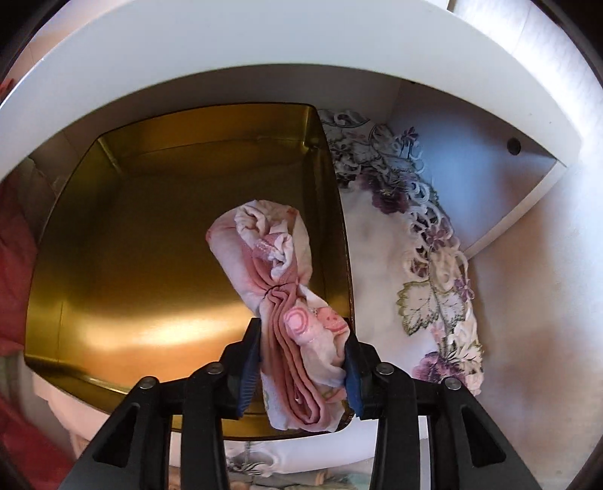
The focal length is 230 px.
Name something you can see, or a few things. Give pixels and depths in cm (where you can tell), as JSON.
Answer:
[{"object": "embroidered cloth", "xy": [422, 264], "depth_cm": 19.4}, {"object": "white shelf", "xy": [264, 37]}, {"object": "pink roll", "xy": [286, 301]}, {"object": "gold tin", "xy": [150, 245]}]

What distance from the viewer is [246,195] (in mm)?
226

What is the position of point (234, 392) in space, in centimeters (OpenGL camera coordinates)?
(-2.2, -4.6, -6.9)

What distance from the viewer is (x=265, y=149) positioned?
0.813ft

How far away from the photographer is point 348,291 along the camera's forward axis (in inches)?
5.59

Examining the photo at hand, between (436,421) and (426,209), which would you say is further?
(426,209)

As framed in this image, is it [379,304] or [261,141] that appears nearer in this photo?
[379,304]

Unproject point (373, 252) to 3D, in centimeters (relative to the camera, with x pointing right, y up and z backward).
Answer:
(6.7, 0.7, -19.9)

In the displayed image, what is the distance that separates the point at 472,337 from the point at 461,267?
7.3cm

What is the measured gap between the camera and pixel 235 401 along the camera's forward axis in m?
0.066

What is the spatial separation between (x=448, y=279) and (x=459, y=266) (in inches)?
0.97

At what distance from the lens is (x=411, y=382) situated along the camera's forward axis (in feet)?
0.221

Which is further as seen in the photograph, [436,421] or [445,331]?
[445,331]

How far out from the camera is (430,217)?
215 mm

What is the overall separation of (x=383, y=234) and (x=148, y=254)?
0.230m

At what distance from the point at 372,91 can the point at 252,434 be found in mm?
391

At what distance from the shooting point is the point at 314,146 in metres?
0.231

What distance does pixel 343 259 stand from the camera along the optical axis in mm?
150
